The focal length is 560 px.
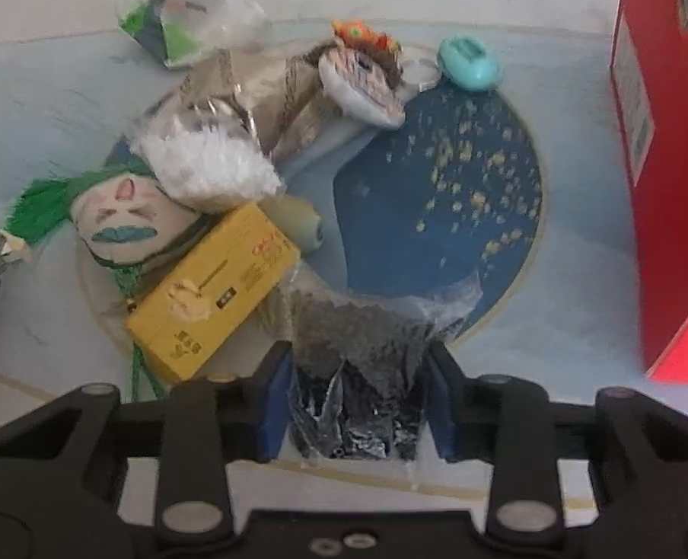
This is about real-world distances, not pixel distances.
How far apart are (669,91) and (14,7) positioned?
61.9 centimetres

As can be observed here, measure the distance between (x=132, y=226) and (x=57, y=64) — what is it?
262mm

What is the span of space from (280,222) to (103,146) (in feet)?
0.519

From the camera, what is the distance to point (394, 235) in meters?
0.258

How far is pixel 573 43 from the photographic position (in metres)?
0.324

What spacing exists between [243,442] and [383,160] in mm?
212

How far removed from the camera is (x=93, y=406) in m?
0.085

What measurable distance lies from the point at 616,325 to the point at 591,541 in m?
0.187

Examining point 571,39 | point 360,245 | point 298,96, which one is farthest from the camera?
point 571,39

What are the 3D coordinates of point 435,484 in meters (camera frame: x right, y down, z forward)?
(0.032, 0.075, 0.194)

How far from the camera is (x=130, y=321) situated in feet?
0.663

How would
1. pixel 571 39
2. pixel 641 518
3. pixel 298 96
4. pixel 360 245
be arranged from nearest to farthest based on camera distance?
pixel 641 518, pixel 360 245, pixel 298 96, pixel 571 39

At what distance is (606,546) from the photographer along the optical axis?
5.1 cm

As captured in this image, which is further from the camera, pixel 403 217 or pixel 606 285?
pixel 403 217

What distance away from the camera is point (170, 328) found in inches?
7.98

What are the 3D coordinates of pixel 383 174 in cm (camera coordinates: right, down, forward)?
(2.0, -5.2, 28.0)

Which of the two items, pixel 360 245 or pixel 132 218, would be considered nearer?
pixel 132 218

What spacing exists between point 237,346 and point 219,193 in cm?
6.5

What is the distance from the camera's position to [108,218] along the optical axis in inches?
9.16

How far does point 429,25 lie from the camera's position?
0.349 m

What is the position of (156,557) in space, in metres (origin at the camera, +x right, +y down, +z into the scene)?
(-0.020, 0.030, 0.053)

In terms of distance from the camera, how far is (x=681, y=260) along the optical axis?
0.174 meters

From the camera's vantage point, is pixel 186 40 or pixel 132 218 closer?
pixel 132 218
